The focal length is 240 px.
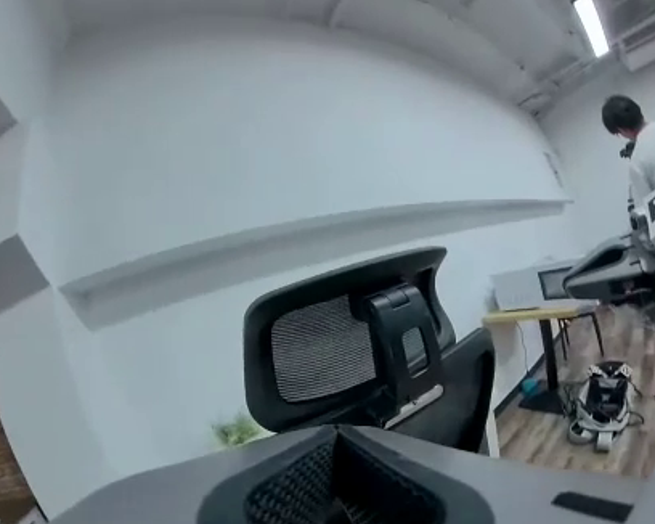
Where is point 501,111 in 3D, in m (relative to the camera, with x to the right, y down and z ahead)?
(2.059, -1.904, 2.394)

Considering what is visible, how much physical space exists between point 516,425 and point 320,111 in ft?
7.740

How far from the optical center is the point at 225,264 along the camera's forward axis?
1.007 meters

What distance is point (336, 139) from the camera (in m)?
1.203

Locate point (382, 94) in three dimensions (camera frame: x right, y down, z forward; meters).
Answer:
(0.358, -1.139, 1.489)

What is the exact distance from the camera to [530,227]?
6.987ft

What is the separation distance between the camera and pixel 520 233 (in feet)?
6.549

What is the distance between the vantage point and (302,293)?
0.817ft

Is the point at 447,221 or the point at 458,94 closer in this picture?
the point at 447,221

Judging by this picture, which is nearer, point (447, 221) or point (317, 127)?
point (317, 127)

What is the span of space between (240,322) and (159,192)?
1.982ft

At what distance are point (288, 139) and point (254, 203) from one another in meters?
0.386

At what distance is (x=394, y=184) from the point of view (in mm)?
1265

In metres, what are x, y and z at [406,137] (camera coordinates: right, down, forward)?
(0.487, -0.793, 1.435)

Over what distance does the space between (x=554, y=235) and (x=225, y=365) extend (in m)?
3.698

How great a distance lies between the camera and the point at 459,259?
152.9cm

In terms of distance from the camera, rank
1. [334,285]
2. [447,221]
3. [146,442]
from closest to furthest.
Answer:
1. [334,285]
2. [146,442]
3. [447,221]

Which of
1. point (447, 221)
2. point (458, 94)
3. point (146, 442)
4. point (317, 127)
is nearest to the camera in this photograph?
point (146, 442)

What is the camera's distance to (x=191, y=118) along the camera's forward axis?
3.107ft

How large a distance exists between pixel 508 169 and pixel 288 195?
7.167 ft

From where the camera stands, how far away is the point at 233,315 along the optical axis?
95.9 centimetres

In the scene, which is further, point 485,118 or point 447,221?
point 485,118

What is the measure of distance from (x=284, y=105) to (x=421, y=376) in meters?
1.339
